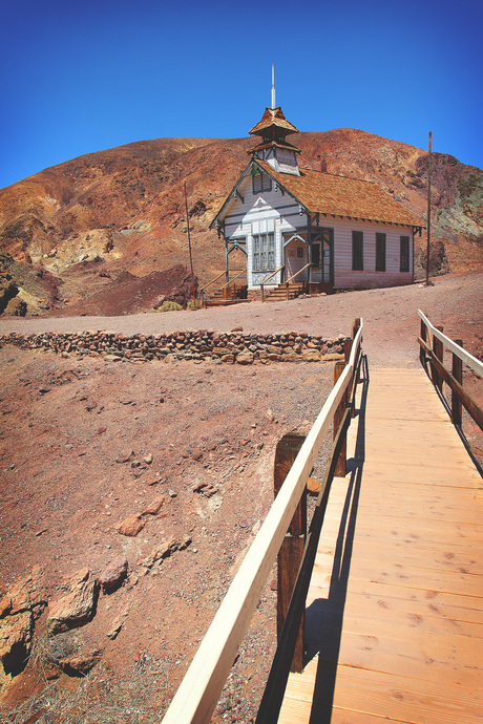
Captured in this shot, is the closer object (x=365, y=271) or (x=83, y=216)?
(x=365, y=271)

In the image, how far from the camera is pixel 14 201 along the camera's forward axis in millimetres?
66188

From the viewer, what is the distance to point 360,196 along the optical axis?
27.5 m

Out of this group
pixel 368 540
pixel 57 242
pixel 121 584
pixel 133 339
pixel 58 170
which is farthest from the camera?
pixel 58 170

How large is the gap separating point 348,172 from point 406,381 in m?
57.1

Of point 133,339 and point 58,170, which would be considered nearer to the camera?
point 133,339

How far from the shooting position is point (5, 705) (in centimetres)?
502

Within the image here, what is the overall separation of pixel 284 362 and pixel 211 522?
17.5 feet

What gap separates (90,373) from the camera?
12.8 m

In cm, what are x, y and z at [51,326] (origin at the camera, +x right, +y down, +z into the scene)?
(-834, -155, 1980)

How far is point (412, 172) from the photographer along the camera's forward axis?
62.5 m

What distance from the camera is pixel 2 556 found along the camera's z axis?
23.2 feet

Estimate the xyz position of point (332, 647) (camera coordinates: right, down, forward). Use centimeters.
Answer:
(51, 161, 254)

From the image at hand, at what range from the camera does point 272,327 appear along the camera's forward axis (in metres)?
14.4

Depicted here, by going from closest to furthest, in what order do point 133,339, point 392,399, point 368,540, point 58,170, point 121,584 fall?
point 368,540, point 121,584, point 392,399, point 133,339, point 58,170

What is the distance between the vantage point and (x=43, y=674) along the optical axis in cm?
526

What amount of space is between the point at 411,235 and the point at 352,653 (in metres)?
29.1

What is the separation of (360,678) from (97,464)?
7337mm

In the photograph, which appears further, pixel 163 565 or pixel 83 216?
pixel 83 216

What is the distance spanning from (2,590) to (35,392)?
701cm

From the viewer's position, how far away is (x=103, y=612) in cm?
572

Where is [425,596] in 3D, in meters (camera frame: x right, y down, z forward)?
(1.17, 1.49, 2.85)

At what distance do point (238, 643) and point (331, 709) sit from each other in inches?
53.8
